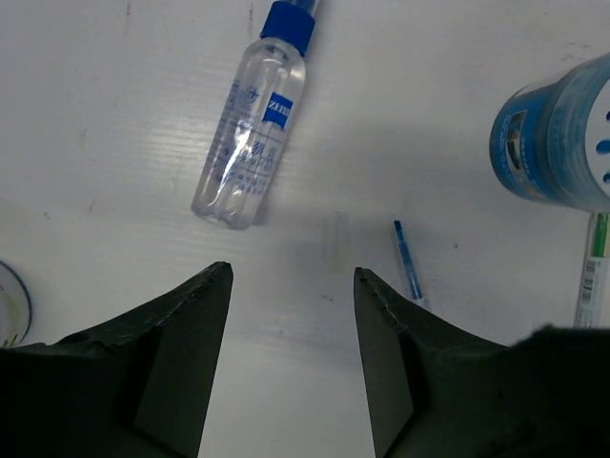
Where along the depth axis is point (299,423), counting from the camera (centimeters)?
It's about 22.9 cm away.
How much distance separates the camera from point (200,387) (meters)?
0.114 m.
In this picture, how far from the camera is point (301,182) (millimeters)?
Estimated at 204 mm.
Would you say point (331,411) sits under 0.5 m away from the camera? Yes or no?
yes
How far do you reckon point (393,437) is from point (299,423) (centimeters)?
Just about 16.4 cm.
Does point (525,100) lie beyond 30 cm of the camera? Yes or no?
no
